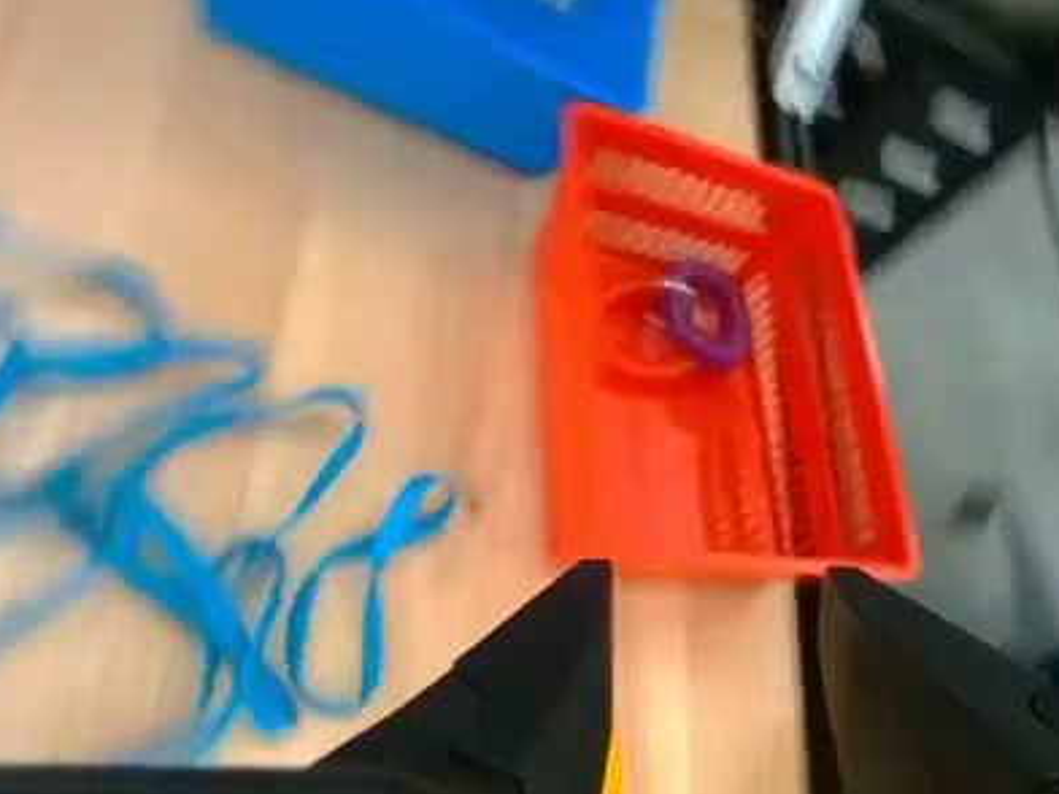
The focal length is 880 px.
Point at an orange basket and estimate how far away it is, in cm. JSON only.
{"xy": [725, 468], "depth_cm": 32.5}
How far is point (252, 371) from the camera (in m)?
0.26
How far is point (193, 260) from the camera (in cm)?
25.9
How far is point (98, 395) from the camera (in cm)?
23.2
